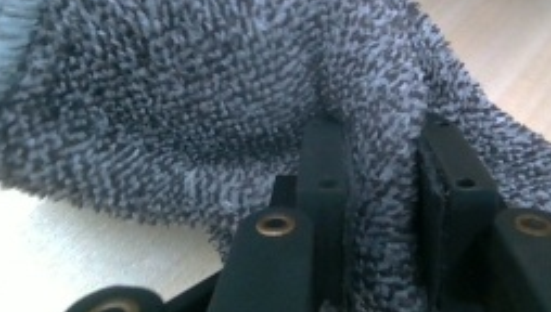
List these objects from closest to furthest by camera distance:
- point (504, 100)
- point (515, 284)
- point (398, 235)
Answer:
point (515, 284) → point (398, 235) → point (504, 100)

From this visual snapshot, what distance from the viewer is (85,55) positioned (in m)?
0.084

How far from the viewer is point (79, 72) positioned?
84 millimetres

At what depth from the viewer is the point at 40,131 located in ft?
0.273

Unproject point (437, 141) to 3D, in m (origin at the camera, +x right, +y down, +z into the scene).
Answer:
(0.030, -0.003, 0.084)

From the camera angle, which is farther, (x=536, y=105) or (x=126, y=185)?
(x=536, y=105)

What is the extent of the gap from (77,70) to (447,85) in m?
0.075

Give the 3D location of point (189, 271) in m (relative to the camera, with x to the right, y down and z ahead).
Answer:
(-0.022, 0.031, 0.131)

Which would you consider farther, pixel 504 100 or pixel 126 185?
pixel 504 100

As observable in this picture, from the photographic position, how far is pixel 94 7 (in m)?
0.081

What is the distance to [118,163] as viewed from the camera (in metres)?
0.091

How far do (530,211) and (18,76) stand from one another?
8.4cm

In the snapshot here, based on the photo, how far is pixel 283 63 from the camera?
9.2cm

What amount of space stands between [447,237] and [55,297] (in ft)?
0.333

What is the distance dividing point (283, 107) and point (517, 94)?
0.115 metres

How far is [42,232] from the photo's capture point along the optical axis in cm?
13.1

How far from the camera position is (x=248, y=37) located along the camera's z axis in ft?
0.292
